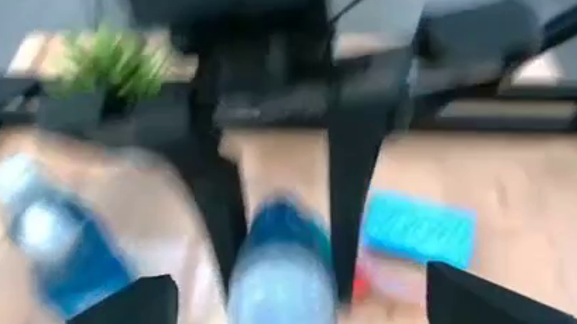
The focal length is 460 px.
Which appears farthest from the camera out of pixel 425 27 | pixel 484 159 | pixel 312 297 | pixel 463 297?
pixel 484 159

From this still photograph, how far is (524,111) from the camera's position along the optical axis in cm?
58.3

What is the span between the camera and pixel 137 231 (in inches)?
18.58

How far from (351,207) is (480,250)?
1.186 ft

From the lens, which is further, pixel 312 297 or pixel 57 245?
pixel 57 245

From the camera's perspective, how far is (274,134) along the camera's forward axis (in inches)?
22.22

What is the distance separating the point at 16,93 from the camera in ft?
1.850

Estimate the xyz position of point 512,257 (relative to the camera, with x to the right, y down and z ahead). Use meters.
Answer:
(0.225, 0.097, 0.468)

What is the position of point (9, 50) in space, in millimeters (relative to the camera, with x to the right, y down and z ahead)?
(-1237, -497, 1971)

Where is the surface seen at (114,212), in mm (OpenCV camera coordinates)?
(-191, 55, 486)

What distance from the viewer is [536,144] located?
1.853 ft

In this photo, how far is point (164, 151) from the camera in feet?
0.549

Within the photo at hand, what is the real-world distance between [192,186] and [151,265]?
309 mm

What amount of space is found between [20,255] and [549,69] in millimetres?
680

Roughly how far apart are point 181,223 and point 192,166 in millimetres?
327

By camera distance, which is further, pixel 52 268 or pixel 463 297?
pixel 52 268

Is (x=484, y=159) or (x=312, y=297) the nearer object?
(x=312, y=297)

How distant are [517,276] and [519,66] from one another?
1.167ft

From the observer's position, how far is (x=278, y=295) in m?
0.120

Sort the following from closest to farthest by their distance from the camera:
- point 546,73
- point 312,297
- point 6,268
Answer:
point 312,297 → point 6,268 → point 546,73

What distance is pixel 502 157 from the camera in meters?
0.552

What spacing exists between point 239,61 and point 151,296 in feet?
0.340

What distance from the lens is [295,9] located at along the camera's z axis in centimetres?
15.8
